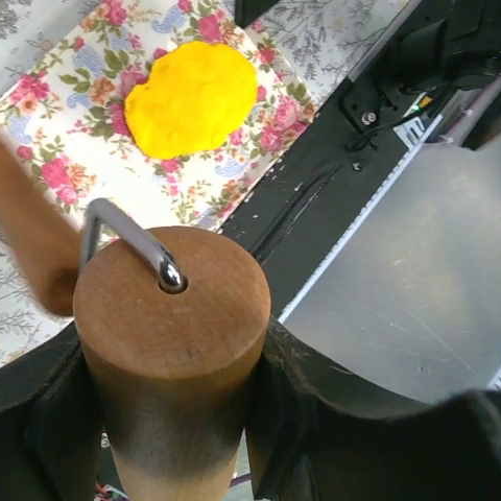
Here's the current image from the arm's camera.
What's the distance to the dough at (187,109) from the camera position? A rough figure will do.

~42 centimetres

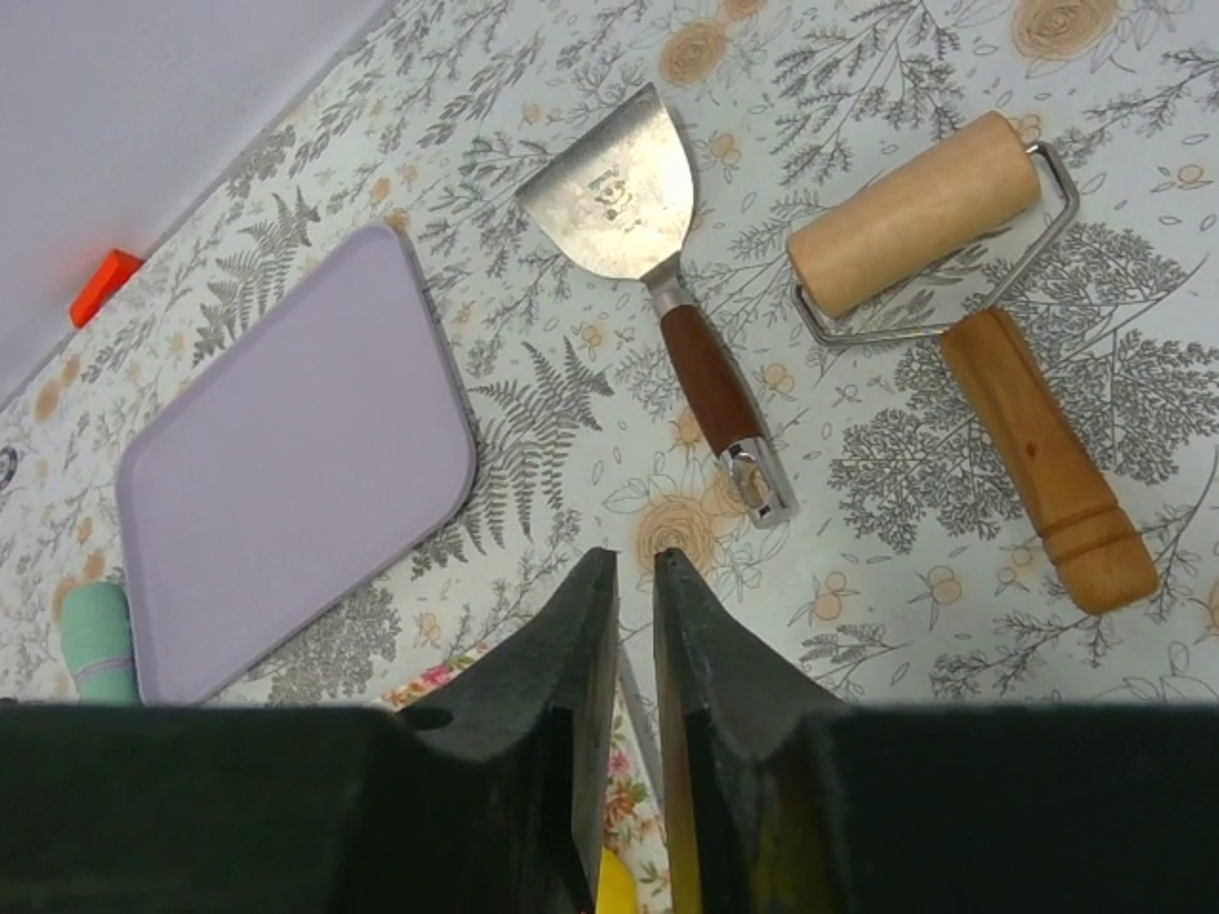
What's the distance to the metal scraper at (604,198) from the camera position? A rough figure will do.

~42 centimetres

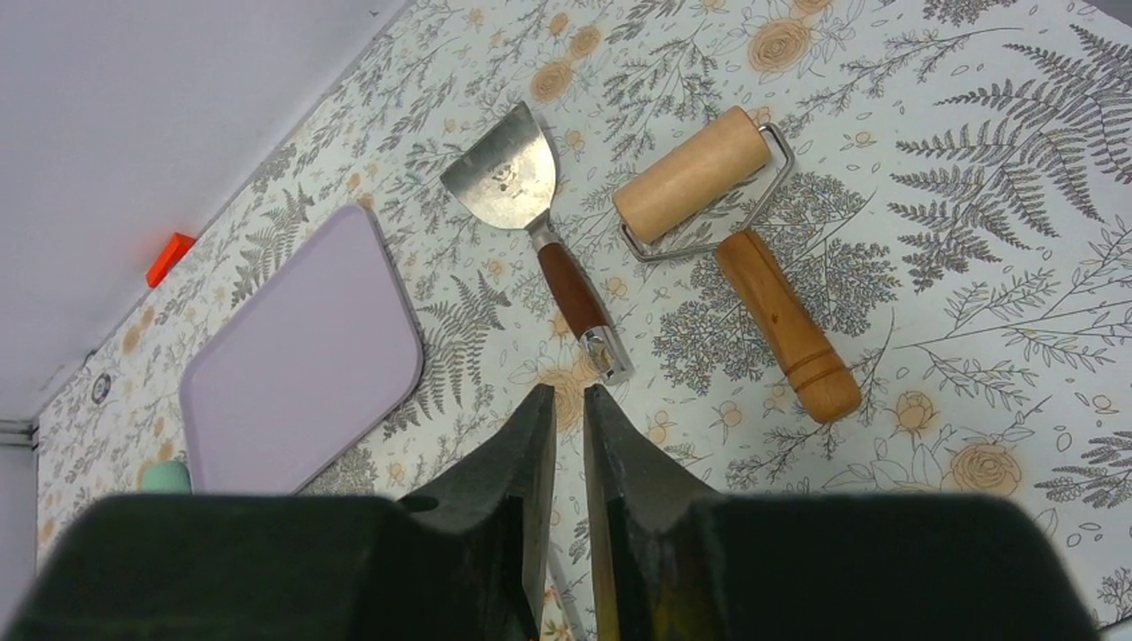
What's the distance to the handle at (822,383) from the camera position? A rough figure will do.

~29 centimetres

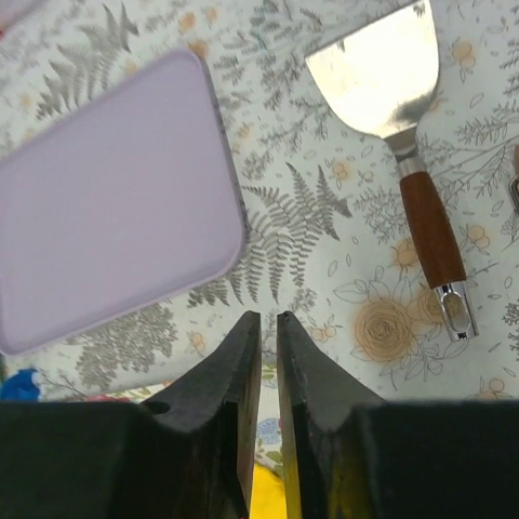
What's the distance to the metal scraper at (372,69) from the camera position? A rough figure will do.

~33 centimetres

